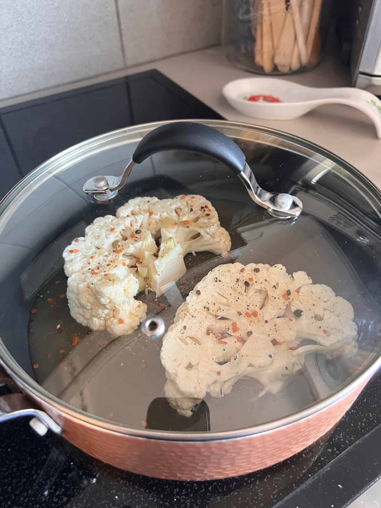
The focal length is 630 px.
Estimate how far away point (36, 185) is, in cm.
54.8
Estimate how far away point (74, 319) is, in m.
0.48
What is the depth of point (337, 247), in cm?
51.7
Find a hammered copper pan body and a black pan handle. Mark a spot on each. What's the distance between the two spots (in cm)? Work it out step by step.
Hammered copper pan body: at (200, 452), depth: about 39.9 cm
Black pan handle: at (191, 143), depth: about 46.9 cm
Difference in the image plane: about 20.8 cm
Depth difference = 46.9 - 39.9 = 7.0 cm
Straight-line distance = sqrt(difference in the image plane^2 + depth difference^2) = sqrt(20.8^2 + 7.0^2) = 21.9 cm
